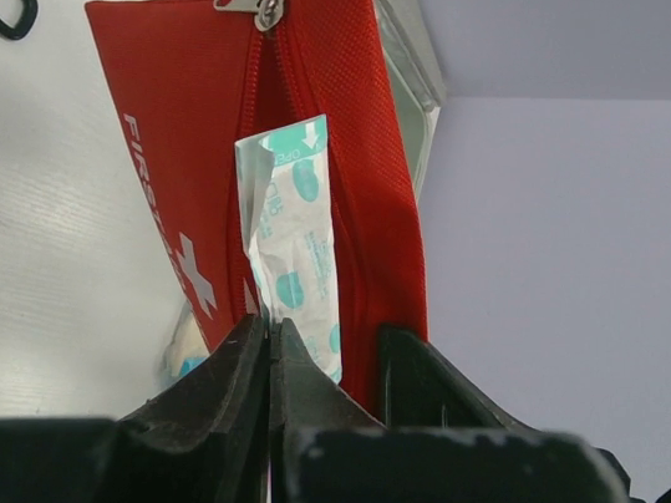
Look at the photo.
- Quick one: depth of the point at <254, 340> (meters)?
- 0.12 metres
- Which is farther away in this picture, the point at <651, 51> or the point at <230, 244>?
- The point at <651, 51>
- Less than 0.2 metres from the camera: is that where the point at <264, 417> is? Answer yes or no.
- Yes
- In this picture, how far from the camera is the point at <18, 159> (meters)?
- 0.29 metres
